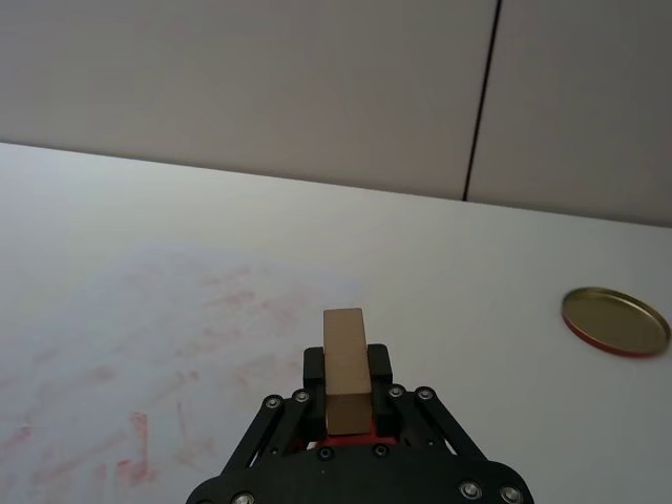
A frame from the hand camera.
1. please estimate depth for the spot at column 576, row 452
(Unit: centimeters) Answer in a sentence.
From the lens, the spot at column 576, row 452 is about 21.2 cm away.
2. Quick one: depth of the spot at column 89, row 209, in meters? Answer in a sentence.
The depth of the spot at column 89, row 209 is 0.430 m.
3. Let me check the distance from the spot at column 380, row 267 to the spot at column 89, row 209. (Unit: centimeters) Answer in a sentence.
The spot at column 380, row 267 and the spot at column 89, row 209 are 31.2 cm apart.
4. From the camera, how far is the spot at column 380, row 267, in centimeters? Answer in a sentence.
From the lens, the spot at column 380, row 267 is about 34.5 cm away.
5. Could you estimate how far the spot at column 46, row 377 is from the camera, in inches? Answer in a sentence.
Seen from the camera, the spot at column 46, row 377 lies at a depth of 10.0 in.
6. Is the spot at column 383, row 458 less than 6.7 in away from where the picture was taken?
yes
